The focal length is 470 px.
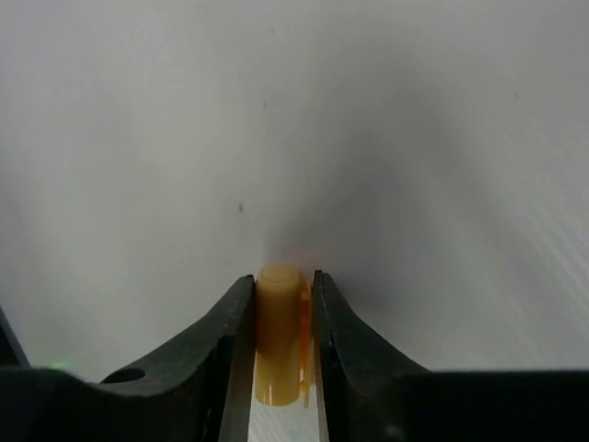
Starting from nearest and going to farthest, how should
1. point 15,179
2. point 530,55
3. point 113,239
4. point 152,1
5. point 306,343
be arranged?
1. point 306,343
2. point 530,55
3. point 152,1
4. point 113,239
5. point 15,179

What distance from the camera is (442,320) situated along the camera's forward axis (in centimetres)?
13.1

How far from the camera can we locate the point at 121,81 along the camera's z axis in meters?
0.175

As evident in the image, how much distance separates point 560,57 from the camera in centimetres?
10.8

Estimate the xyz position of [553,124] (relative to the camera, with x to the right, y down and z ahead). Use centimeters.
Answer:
(6.2, -2.3, 11.1)

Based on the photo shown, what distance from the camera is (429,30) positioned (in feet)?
0.396

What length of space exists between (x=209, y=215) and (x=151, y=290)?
0.147 feet

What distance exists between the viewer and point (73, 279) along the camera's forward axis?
209 mm

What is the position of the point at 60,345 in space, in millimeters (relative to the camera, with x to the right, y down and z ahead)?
(-112, 60, 223)

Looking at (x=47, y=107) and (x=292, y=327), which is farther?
(x=47, y=107)

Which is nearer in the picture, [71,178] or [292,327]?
[292,327]

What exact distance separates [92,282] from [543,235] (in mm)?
176

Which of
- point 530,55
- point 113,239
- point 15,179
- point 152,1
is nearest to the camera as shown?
point 530,55

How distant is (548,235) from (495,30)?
2.07 inches

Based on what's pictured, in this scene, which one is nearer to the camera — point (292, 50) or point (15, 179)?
point (292, 50)

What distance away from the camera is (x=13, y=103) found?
0.209m

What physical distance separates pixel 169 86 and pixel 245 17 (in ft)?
0.126

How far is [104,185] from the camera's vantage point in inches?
7.46

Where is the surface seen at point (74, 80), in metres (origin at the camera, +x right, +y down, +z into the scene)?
(-0.088, -0.056, 0.188)

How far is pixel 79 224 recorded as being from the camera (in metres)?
0.201

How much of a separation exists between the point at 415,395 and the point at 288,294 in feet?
0.294

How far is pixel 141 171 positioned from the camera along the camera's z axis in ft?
0.584

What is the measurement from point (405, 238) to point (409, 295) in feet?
0.055
